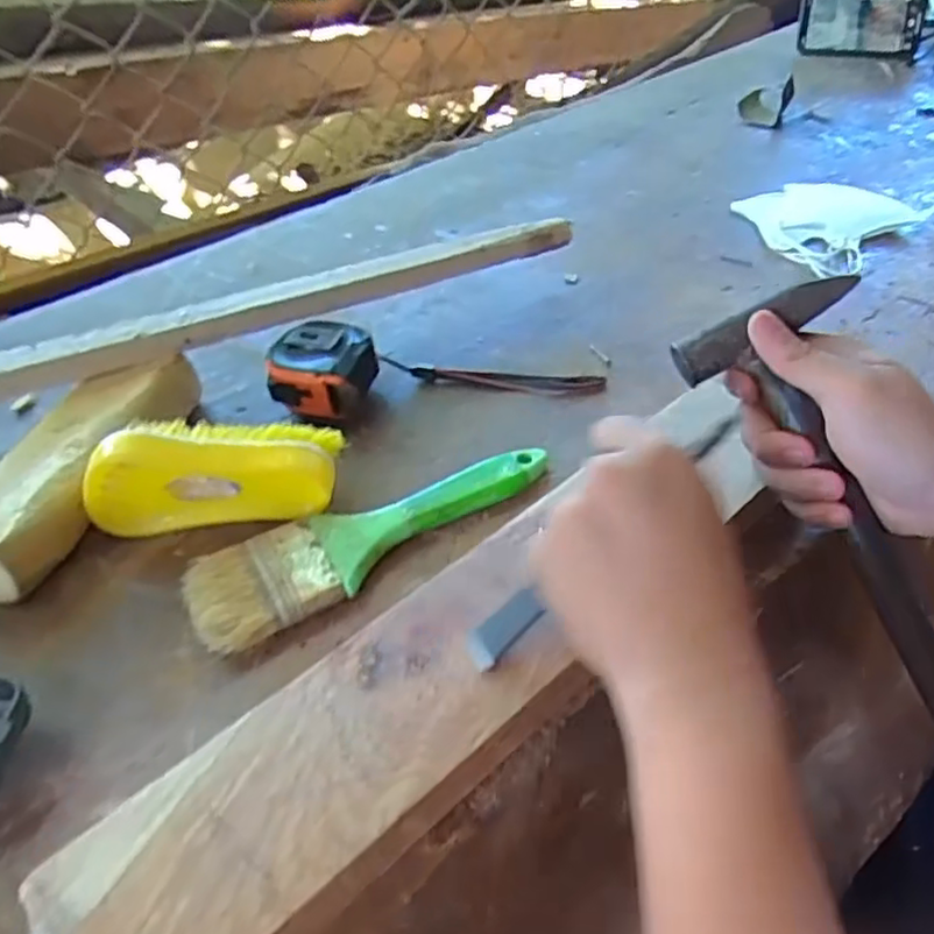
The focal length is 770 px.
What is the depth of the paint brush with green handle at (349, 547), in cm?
41.6
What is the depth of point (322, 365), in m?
0.480
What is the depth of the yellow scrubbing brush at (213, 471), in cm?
42.1
